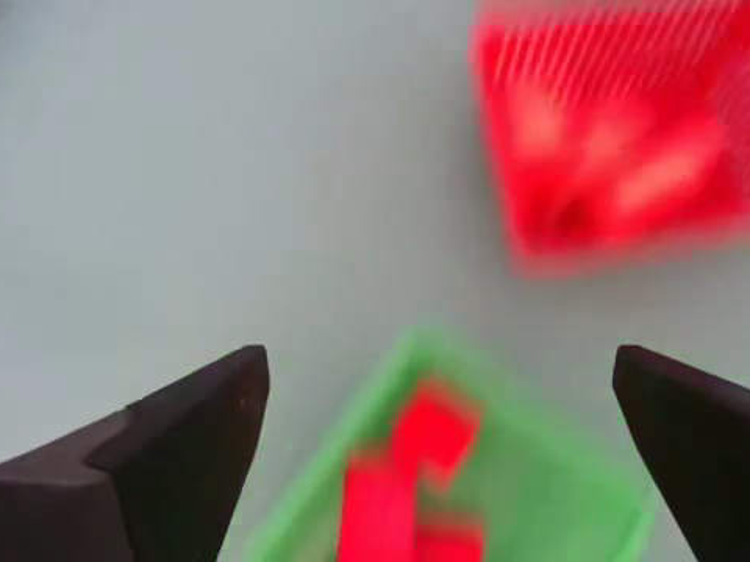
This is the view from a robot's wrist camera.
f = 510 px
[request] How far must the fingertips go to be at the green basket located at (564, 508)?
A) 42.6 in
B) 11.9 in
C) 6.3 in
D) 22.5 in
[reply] C) 6.3 in
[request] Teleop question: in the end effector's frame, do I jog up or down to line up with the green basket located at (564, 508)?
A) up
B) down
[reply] B) down
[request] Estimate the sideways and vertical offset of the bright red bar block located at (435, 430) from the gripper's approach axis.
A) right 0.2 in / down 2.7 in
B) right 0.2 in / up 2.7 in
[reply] A) right 0.2 in / down 2.7 in
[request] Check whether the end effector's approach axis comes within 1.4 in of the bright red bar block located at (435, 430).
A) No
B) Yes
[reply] A) No
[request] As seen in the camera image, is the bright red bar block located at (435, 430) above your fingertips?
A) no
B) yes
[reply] A) no
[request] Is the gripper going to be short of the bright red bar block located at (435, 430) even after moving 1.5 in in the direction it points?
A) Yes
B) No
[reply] A) Yes
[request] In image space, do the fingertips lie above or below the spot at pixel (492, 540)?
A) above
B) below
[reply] A) above
